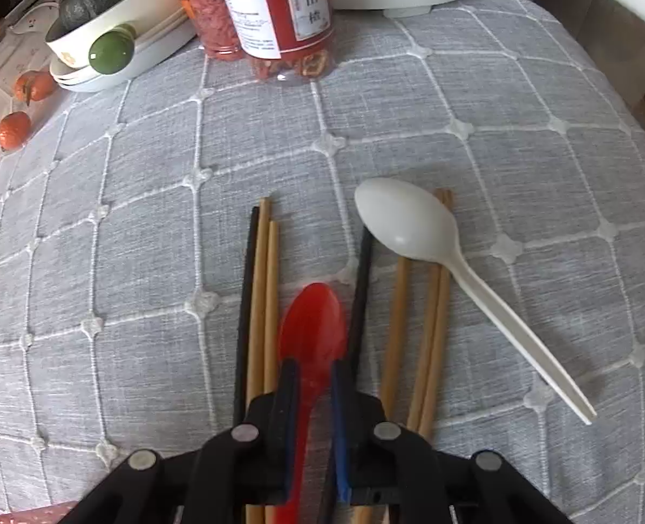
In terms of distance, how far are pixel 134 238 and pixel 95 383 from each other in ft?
0.27

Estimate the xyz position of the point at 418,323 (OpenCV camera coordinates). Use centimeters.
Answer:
(3.9, 2.5, 13.1)

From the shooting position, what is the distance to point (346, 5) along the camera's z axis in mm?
185

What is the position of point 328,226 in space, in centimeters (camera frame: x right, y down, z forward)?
(0.3, -1.6, 15.0)

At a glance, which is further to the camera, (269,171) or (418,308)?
(269,171)

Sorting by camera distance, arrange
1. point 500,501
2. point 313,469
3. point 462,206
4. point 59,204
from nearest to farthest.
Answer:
1. point 500,501
2. point 313,469
3. point 462,206
4. point 59,204

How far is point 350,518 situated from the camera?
106 mm

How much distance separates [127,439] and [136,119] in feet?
0.67

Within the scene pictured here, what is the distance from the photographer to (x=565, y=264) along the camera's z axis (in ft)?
0.43

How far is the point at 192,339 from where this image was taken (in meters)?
0.14

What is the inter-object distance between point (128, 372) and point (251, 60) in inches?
7.41

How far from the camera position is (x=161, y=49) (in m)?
0.20

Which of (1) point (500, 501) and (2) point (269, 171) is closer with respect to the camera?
(1) point (500, 501)

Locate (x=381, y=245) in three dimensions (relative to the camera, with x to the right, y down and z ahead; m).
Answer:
(0.026, -0.007, 0.144)

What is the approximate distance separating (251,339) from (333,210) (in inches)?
2.70

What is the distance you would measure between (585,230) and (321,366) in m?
0.15

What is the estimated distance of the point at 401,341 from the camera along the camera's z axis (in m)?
0.13

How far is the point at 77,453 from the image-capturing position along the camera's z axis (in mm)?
126

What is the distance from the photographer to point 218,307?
5.62 inches

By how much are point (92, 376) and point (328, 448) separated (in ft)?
0.42

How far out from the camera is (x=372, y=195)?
0.15 meters

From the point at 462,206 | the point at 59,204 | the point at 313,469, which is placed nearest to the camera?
the point at 313,469

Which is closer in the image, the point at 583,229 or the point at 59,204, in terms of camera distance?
the point at 583,229
